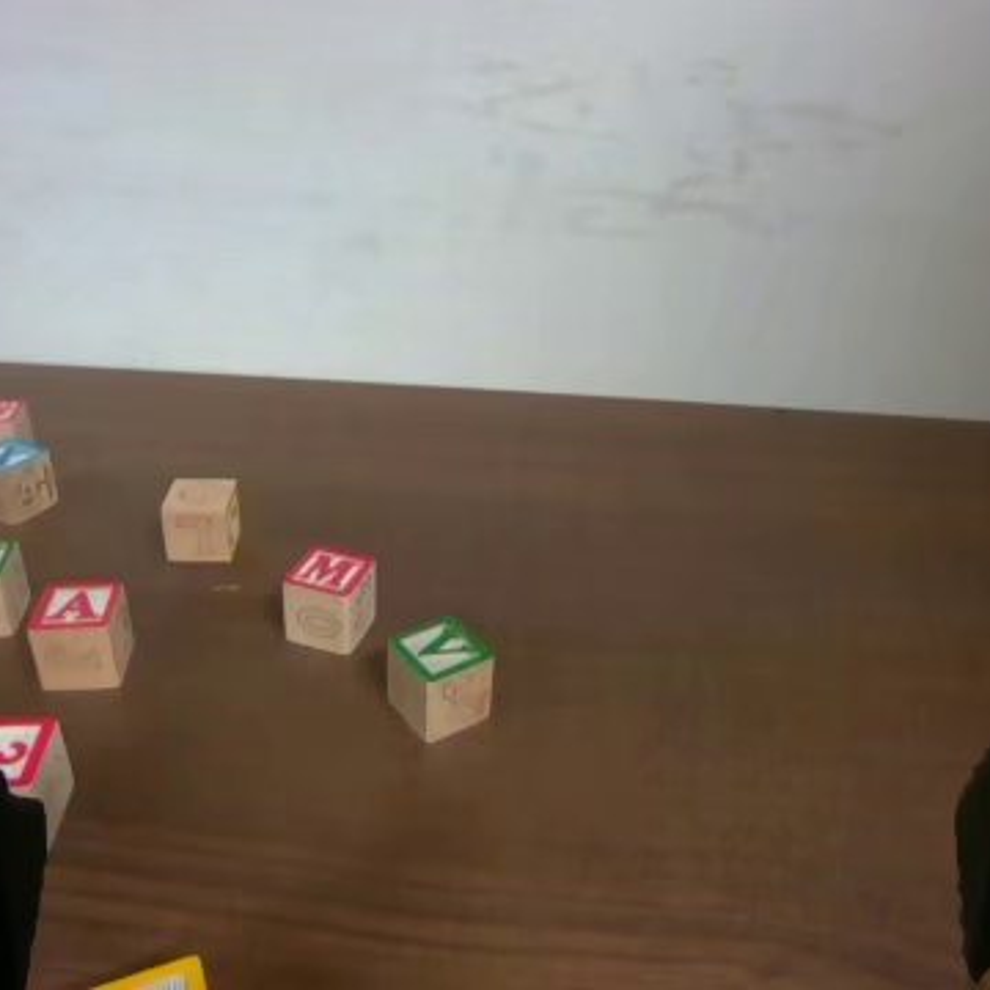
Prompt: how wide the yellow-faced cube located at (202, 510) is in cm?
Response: 3.5

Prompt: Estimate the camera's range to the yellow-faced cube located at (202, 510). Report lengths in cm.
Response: 42.0

